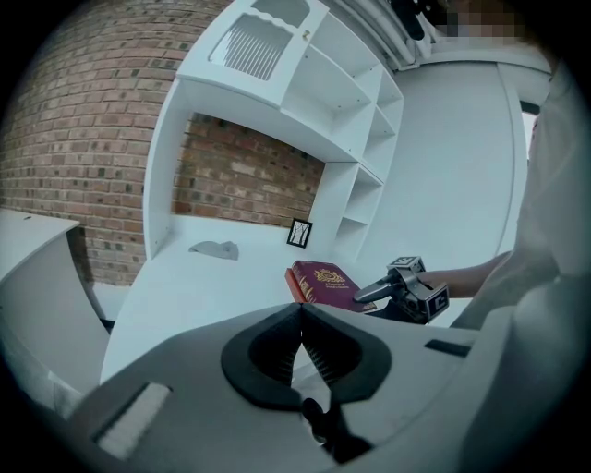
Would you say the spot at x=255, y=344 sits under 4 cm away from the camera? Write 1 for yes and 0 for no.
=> 0
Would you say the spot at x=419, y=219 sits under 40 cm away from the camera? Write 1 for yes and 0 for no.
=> 0
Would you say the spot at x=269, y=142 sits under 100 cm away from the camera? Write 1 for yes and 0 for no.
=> 1
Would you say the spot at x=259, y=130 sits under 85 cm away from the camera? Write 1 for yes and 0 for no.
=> 1
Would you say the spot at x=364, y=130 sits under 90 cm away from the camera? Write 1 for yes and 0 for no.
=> 1
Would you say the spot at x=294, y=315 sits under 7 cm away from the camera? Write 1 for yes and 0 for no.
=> 0
